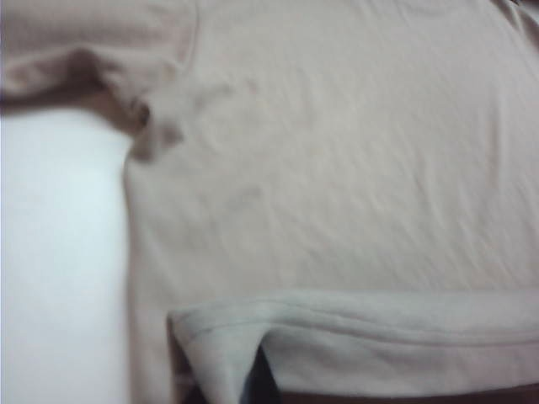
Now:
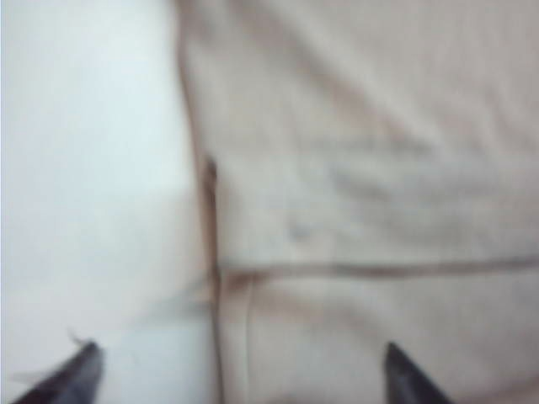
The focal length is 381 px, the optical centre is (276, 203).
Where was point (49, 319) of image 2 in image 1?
out of view
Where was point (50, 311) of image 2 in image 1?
out of view
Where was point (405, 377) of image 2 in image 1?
on the gripper
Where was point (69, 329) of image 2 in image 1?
out of view
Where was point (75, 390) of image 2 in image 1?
on the gripper
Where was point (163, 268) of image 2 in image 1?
out of view
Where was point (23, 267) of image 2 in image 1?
out of view
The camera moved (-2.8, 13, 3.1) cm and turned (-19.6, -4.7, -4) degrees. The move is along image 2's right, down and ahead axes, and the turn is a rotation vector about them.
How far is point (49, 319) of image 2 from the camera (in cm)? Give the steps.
Match in image 1: out of view, so can't triangulate
Estimated depth ≈ 12.5 cm
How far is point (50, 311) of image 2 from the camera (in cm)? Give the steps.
Match in image 1: out of view, so can't triangulate
Estimated depth ≈ 12.5 cm
